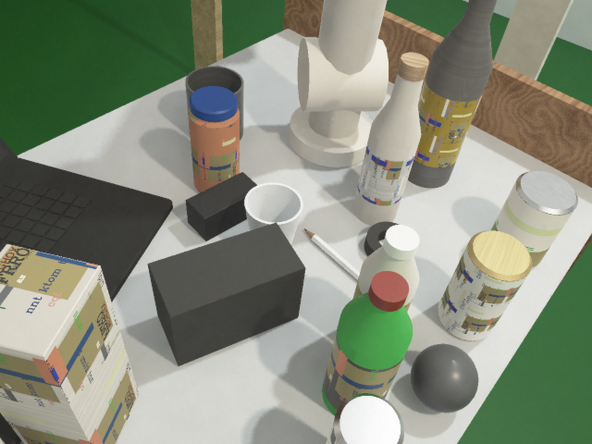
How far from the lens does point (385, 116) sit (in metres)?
0.608

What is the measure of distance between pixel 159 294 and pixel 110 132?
37.7cm

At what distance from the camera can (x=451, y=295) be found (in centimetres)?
58.1

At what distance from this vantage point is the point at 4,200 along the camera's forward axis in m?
0.679

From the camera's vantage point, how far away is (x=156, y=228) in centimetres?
67.1

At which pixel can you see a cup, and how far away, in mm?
[274, 207], 661 mm

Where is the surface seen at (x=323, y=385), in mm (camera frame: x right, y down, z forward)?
(28, 165, 545)

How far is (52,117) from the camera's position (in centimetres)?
218.8

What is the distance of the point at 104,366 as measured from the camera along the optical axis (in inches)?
17.04

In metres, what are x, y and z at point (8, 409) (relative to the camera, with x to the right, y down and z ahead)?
(-0.219, 0.143, 0.422)

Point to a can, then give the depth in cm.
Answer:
[484,284], 53.0 cm

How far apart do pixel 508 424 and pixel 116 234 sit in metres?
1.259

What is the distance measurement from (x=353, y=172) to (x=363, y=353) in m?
0.392

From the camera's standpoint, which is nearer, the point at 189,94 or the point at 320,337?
the point at 320,337

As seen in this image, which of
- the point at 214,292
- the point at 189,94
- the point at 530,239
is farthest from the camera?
the point at 189,94

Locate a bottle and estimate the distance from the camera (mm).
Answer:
(369,341), 432 mm

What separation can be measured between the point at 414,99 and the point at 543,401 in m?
1.271

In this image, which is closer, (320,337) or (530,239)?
(320,337)

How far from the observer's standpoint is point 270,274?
53.1 cm

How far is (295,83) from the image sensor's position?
92.7cm

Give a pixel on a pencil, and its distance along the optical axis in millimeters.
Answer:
(333, 254), 665 millimeters
